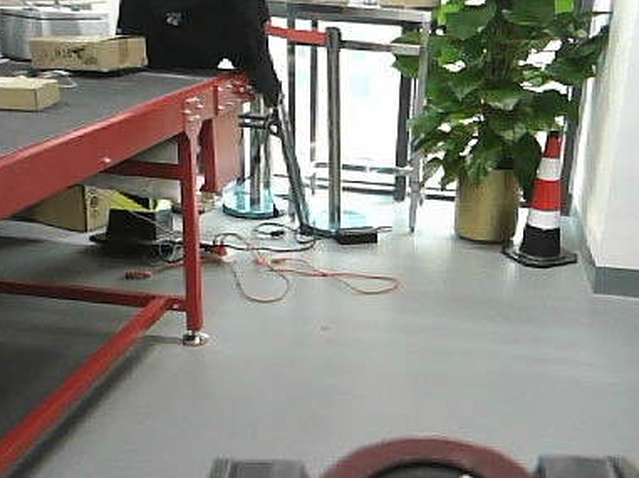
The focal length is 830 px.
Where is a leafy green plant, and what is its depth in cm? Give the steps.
Pixel: (510, 44)
Edges: (429, 48), (598, 60)
Size in pixels = √((598 − 429)² + (60 − 48)²) = 169 px
Real size ≈ 66.9 cm
Distance from the camera = focal length × real size ÷ size in pixels = 830 × 66.9 ÷ 169 = 328.6 cm
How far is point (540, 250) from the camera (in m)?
3.30
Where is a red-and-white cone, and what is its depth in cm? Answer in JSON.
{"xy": [540, 249], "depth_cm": 330.2}
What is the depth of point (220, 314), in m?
2.74
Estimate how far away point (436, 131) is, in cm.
338.0
